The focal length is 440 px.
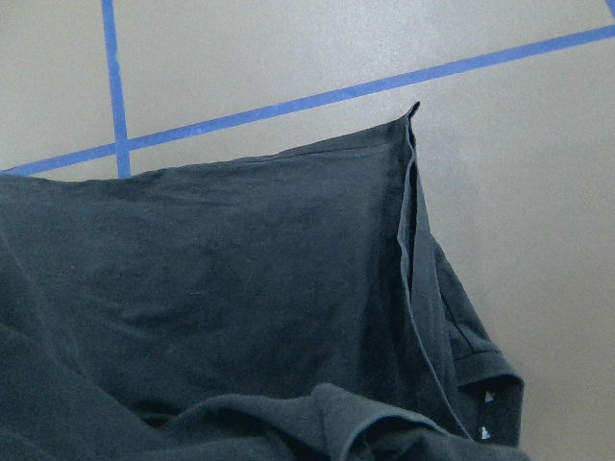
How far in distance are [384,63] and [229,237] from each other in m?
0.18

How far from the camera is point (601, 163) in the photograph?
30.6 cm

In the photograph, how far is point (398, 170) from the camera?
0.31m

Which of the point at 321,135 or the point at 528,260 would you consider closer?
the point at 528,260

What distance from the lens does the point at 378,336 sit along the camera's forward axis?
283 millimetres

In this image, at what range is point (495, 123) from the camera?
1.056 ft

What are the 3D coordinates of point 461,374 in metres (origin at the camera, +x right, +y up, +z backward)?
(0.093, -0.088, -0.269)

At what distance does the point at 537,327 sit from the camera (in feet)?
0.92

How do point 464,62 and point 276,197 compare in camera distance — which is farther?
point 464,62

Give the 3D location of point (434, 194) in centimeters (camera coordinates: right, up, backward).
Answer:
(8.8, 2.4, -31.1)

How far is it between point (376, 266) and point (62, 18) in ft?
1.14

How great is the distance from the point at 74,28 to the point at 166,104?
12.1cm

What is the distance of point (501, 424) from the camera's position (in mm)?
259

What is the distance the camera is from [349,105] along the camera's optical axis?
33.7cm

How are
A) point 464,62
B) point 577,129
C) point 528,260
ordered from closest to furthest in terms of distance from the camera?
point 528,260 → point 577,129 → point 464,62

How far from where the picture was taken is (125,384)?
296 mm

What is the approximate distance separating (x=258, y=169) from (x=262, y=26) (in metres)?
0.13

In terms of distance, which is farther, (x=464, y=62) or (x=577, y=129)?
(x=464, y=62)

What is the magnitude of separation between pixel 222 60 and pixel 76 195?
0.506 ft

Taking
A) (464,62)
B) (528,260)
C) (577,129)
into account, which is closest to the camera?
(528,260)

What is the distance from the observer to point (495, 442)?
0.26m

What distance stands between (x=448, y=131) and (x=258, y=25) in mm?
178

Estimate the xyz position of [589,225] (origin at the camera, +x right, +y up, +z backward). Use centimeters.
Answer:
(18.7, 0.3, -29.5)
